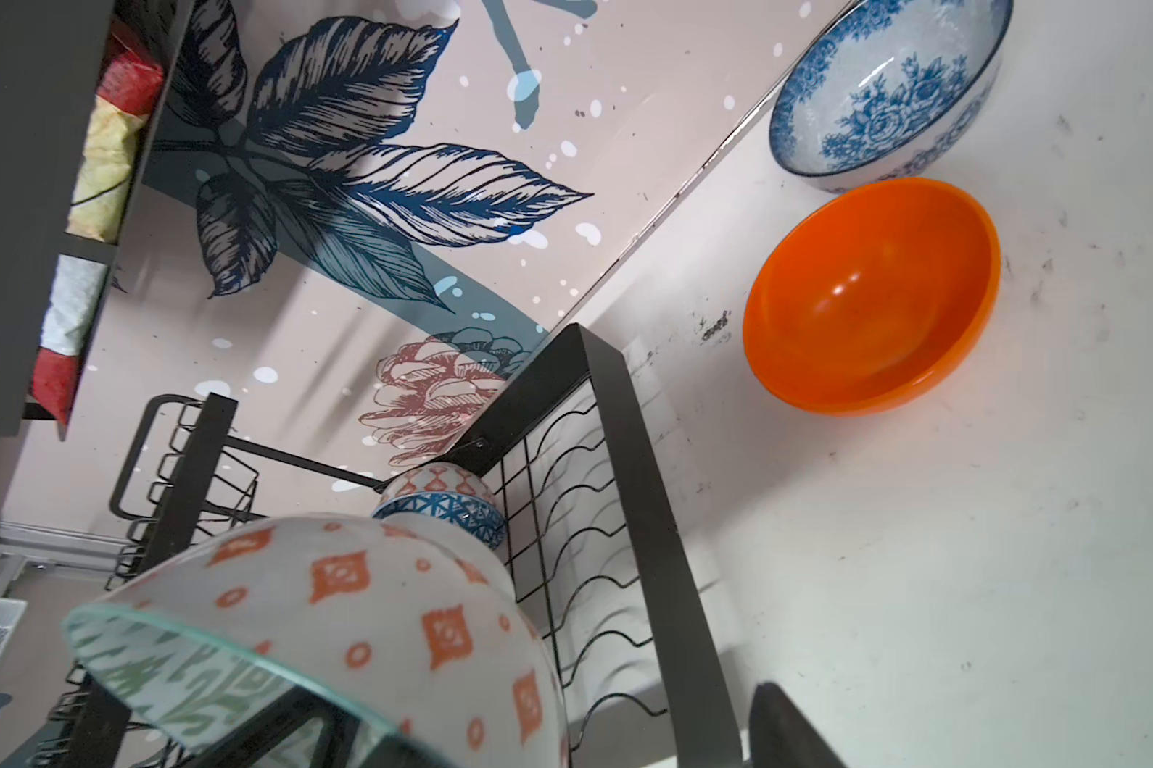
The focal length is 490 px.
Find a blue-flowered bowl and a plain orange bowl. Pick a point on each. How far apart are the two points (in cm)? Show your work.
Blue-flowered bowl: at (882, 98), depth ≈ 30.8 cm
Plain orange bowl: at (872, 297), depth ≈ 26.4 cm
Difference in the image plane ≈ 13.2 cm
Depth difference = 30.8 - 26.4 = 4.4 cm
Distance = √(difference in the image plane² + depth difference²) = √(13.2² + 4.4²) = 13.9 cm
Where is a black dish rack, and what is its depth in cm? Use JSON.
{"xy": [568, 400], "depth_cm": 43.0}
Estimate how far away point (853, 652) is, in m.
0.237
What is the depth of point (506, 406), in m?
0.431
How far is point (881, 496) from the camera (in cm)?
25.0
